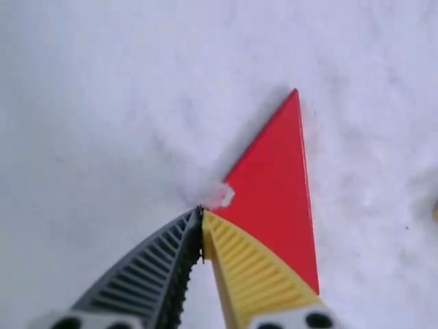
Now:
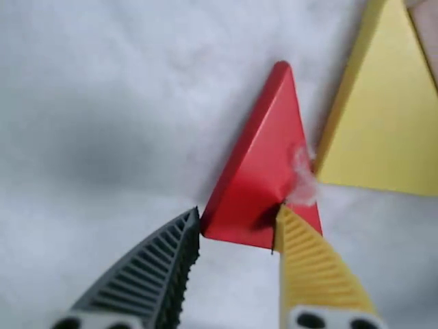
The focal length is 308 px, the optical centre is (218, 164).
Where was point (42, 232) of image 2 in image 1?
[203, 277]
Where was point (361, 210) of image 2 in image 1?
out of view
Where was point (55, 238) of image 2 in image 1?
[212, 286]
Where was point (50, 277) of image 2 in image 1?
out of view
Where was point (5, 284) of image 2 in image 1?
out of view
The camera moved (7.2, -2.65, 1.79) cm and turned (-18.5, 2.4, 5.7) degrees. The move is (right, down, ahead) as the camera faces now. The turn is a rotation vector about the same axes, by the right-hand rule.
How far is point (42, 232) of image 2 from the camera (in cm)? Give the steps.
Same point in image 1: (203, 277)
Lens distortion: small
Corrected for the turn = (203, 277) rotated by (18.5, -2.4, -5.7) degrees = (197, 175)
Shift in x = 197 - 42 = 155 px
Pixels from centre = 197 - 218 = -21 px
Depth = (focal length × move right - pixels from centre × move ahead) / shift = (308 × 7.2 - (-21) × 1.79) / 155 = (2217.6 - (-37.59)) / 155 = 2255.19 / 155 = 14.5 cm
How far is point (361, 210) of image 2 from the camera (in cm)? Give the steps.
Same point in image 1: out of view, so can't triangulate
Depth by eye ≈ 13.9 cm
